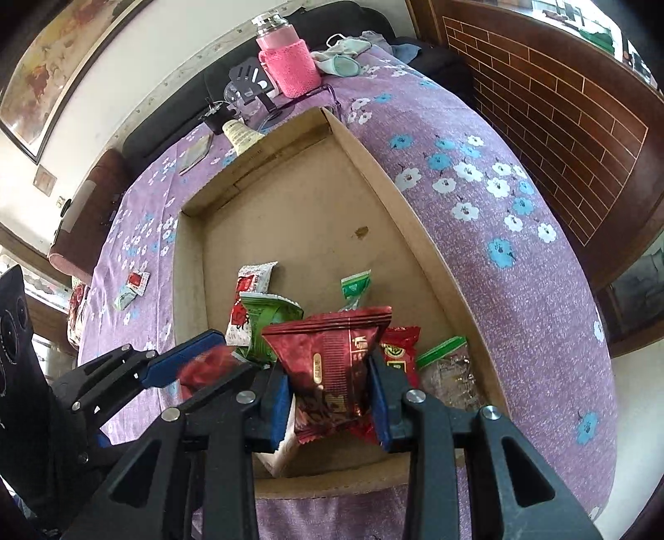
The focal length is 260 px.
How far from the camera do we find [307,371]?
3.75 inches

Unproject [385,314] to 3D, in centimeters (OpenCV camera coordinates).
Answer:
(2.2, 1.4, 10.2)

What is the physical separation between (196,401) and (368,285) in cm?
12.3

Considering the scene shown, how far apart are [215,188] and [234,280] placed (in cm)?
11.7

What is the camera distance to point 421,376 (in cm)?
12.9

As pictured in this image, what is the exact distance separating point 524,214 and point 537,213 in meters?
0.01

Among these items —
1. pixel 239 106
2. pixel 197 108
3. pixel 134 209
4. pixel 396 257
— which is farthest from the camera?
pixel 197 108

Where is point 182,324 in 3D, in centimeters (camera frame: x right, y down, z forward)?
(-13.7, 4.0, 20.6)

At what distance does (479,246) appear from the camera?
0.512 ft

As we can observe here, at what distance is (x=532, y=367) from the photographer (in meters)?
0.12

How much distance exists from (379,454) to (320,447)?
1.60 inches

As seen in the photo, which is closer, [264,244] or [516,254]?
[516,254]

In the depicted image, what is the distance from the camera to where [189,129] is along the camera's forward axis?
1187mm

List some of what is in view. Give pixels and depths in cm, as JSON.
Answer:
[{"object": "shallow cardboard box", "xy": [415, 233], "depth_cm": 14.9}, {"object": "dark red packet", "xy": [332, 357], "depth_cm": 9.6}, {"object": "pink-sleeved bottle", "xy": [286, 62], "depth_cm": 31.3}]

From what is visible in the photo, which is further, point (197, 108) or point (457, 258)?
point (197, 108)

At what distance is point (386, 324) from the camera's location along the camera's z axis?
10.2 cm

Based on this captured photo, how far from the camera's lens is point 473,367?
11.4cm

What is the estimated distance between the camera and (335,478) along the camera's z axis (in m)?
0.12
